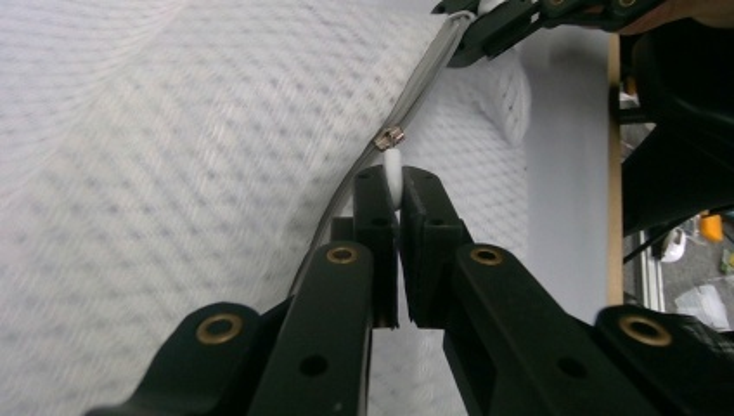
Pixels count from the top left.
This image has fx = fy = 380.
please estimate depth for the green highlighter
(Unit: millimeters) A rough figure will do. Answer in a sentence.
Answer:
I don't see the green highlighter anywhere in the frame.
